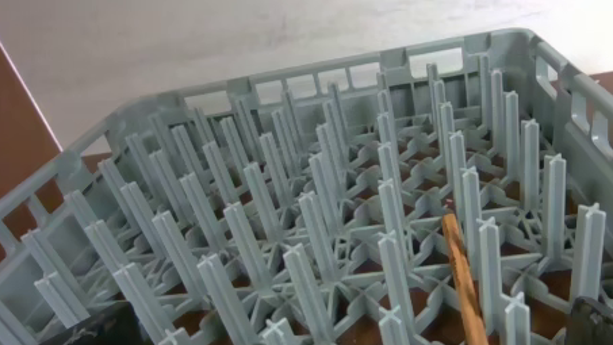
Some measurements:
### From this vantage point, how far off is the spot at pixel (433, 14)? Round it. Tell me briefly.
From the lens, the spot at pixel (433, 14) is about 21 inches away.

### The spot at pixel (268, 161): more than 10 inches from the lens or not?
yes

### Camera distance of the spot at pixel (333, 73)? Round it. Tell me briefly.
Measured from the camera, the spot at pixel (333, 73) is 21 inches away.

